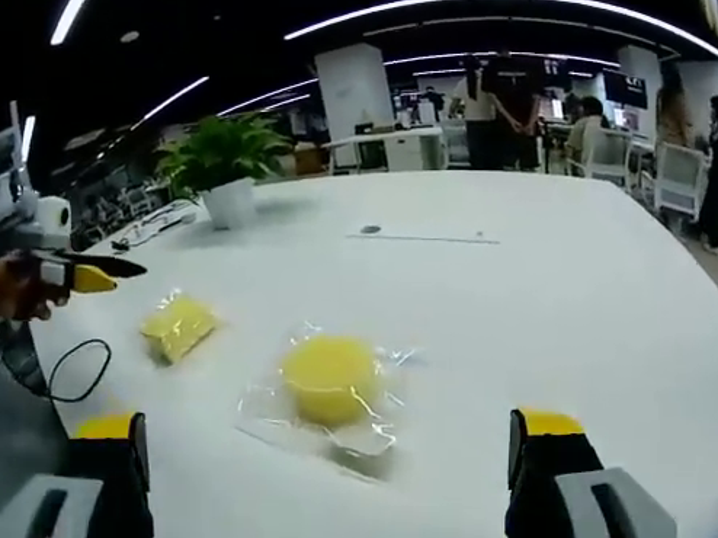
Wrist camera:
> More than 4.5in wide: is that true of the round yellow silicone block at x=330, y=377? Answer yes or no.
no
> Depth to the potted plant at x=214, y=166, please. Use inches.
The potted plant at x=214, y=166 sits about 28.6in away.
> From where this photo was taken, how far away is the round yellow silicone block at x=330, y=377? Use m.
Maybe 0.233m.
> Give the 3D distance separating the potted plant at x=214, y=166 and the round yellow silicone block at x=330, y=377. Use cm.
Somewhere around 69.0cm.
